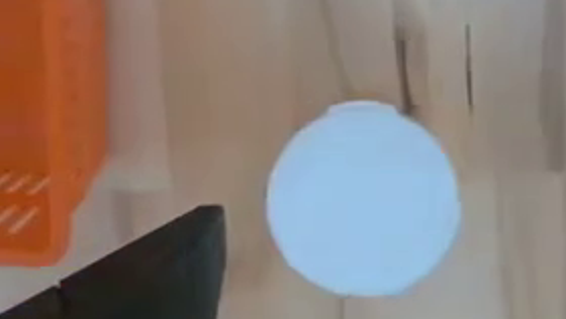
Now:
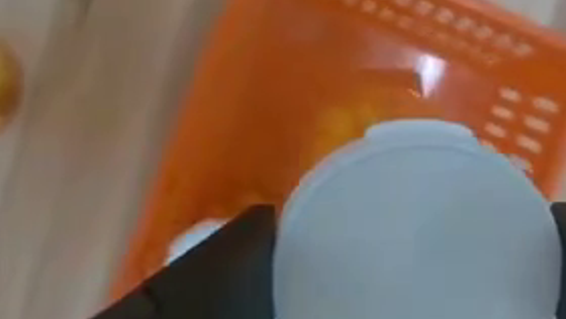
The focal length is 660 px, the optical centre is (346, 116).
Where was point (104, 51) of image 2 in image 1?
out of view
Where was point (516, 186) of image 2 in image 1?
moved
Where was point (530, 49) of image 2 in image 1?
out of view
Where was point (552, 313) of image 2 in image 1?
on the gripper
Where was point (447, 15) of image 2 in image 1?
out of view
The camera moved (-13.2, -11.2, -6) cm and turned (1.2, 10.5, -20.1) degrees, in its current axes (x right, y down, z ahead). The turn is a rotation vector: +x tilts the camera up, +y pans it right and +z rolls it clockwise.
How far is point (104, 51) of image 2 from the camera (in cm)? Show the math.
Same point in image 1: out of view, so can't triangulate
Depth ≈ 23.9 cm
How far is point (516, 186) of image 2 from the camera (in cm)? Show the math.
Same point in image 1: it moved, so can't triangulate
Depth ≈ 9.7 cm
